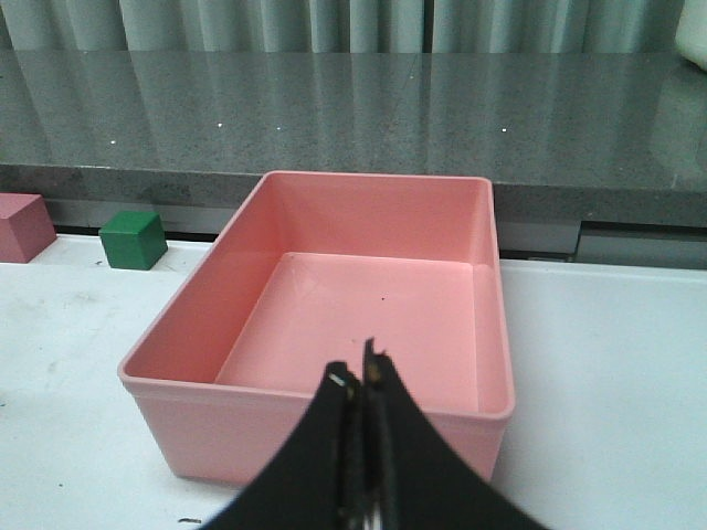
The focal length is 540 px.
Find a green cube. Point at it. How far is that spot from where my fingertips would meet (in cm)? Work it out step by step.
Where the fingertips would meet: pixel (363, 401), depth ≈ 11.7 cm
Green cube: pixel (134, 242), depth ≈ 60.1 cm
Forward = object depth - fingertip depth = 60.1 - 11.7 = 48.4 cm
Right of the fingertips ≈ -24.0 cm
Down from the fingertips ≈ -4.3 cm
Total distance = √(forward² + right² + down²) = √(48.4² + (-24.0)² + (-4.3)²) = 54.2 cm
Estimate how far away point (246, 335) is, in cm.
50.9
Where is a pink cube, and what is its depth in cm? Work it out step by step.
Position in the image: (28, 232)
Opposite edges: (28, 194), (28, 262)
Span in pixels = 262 - 194 = 68 px
Physical span ≈ 8.0 cm
Depth = focal length × physical span / span in pixels = 540 × 8.0 / 68 = 63.5 cm
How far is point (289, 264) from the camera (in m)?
0.609
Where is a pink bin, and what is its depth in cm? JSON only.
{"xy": [327, 262], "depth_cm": 61.2}
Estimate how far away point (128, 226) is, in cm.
60.7
